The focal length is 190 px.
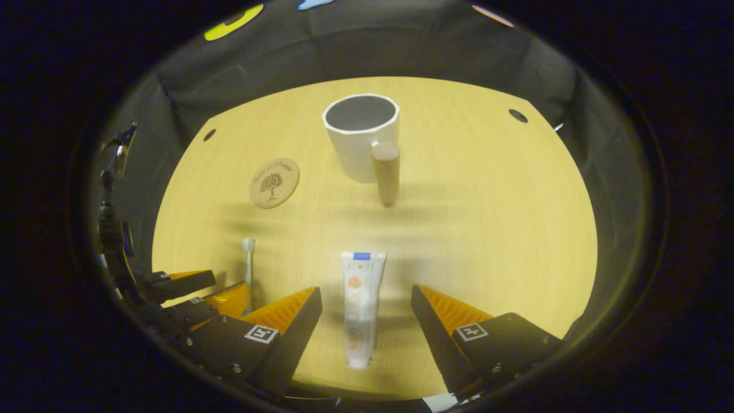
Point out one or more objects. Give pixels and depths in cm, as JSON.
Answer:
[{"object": "paste", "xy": [361, 304], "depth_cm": 17.1}]

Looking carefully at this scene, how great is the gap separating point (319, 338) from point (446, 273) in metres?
0.18

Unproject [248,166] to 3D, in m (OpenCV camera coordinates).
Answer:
(-0.221, -0.095, 0.280)

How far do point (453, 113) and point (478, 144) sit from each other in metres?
0.10

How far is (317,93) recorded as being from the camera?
369 mm

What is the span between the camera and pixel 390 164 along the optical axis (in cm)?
14.3

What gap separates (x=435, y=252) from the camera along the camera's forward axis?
0.664 ft

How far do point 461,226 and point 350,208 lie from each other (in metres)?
0.14

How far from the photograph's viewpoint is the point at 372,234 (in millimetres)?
217

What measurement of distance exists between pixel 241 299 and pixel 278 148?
0.914 feet

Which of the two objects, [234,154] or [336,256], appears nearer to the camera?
[336,256]

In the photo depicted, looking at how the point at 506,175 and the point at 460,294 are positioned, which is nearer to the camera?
the point at 460,294

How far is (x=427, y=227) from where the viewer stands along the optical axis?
0.21 m

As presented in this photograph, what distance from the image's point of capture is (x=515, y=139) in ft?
0.83

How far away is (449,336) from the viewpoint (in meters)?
0.07

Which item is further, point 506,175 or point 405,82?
point 405,82

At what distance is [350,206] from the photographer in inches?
9.19

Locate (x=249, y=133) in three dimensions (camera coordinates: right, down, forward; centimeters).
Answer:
(-27.5, -20.5, 32.6)
